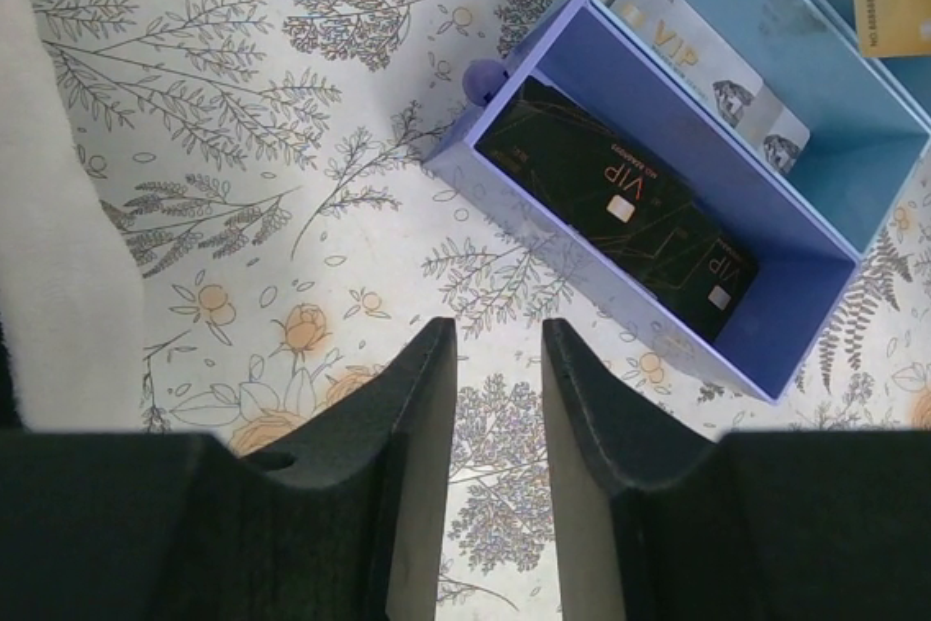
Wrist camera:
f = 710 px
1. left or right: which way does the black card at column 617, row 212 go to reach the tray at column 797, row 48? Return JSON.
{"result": "right"}
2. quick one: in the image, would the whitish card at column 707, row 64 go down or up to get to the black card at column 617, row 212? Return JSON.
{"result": "down"}
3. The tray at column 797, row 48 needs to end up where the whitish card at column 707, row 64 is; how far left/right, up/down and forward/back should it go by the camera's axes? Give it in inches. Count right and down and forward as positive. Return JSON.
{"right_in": -1.4, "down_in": 0.1, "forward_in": 0.8}
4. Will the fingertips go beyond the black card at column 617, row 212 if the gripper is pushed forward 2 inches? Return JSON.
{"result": false}
